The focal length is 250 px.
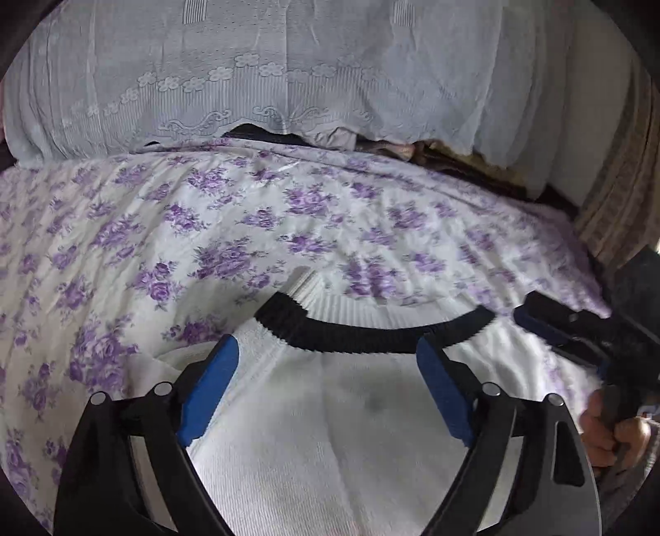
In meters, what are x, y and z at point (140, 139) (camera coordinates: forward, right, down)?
(0.416, -0.439, -0.307)

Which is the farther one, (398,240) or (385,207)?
(385,207)

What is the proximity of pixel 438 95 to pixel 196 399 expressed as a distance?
64.8 centimetres

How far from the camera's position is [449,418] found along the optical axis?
0.07m

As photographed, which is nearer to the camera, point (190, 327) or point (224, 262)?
point (190, 327)

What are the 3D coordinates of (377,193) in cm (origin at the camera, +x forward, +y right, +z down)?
(40.3, 8.4, -12.7)

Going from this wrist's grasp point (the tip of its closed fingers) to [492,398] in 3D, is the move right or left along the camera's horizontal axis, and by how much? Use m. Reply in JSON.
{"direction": "right", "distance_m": 0.055}

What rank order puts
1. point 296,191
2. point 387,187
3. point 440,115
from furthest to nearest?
1. point 440,115
2. point 387,187
3. point 296,191

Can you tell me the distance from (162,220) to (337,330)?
23.0 cm

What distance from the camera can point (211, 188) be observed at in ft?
1.06

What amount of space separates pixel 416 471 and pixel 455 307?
0.573 feet

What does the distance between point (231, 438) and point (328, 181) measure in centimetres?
37.6

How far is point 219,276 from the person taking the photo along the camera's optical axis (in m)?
0.23

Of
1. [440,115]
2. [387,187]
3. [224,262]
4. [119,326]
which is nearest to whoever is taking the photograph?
[119,326]

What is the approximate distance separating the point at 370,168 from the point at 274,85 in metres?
0.29

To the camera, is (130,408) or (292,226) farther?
(292,226)

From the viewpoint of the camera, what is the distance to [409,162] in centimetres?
60.0

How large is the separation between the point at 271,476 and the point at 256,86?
61.7 centimetres

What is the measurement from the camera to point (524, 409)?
5.7 centimetres

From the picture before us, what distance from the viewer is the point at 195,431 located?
6.4 cm

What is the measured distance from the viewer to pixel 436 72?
0.40 metres

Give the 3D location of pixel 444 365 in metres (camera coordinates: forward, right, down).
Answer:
(0.086, 0.046, 0.037)

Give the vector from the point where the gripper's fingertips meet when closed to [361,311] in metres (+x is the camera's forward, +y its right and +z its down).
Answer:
(0.088, 0.030, 0.001)

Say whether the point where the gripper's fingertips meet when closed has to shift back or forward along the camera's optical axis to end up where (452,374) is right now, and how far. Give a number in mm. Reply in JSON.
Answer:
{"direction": "back", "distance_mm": 51}

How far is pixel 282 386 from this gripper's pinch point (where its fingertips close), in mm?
59

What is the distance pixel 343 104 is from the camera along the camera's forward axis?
467 mm

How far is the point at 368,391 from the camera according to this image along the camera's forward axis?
0.528ft
